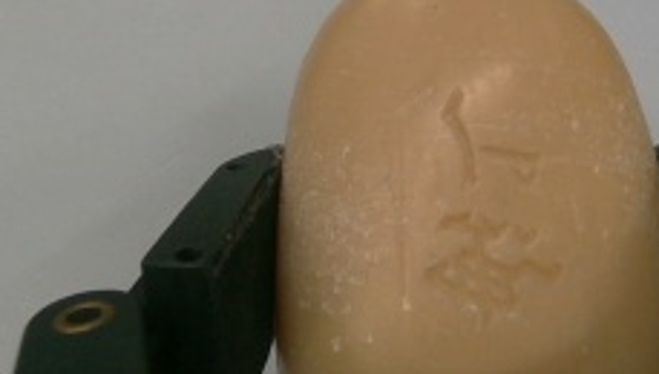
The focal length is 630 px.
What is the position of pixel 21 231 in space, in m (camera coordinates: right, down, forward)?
(-0.083, 0.012, 0.181)

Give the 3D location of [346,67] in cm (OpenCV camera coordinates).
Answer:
(0.3, -1.7, 8.9)

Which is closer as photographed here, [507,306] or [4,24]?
[507,306]

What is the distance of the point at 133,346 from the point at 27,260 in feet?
0.418

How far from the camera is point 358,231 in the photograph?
7.9 cm

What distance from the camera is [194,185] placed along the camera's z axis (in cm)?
18.1

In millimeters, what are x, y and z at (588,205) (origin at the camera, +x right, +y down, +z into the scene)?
(33, 2, 76)

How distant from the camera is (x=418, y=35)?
0.087 m

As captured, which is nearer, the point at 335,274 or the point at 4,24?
the point at 335,274

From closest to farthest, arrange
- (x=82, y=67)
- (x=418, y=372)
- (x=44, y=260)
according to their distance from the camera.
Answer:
(x=418, y=372)
(x=44, y=260)
(x=82, y=67)

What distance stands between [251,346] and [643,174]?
0.184 feet

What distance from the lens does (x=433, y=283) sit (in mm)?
74

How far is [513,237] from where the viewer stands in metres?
0.074

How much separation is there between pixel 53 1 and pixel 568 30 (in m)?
0.187

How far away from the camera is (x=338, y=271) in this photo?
0.078 metres

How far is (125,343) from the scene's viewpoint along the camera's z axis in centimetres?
6.5

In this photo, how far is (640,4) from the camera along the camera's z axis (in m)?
0.191

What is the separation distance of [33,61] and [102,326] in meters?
0.166

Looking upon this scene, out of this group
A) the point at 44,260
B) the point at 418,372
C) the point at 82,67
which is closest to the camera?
the point at 418,372

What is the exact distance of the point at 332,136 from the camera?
85 millimetres

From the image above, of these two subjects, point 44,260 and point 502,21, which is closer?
point 502,21
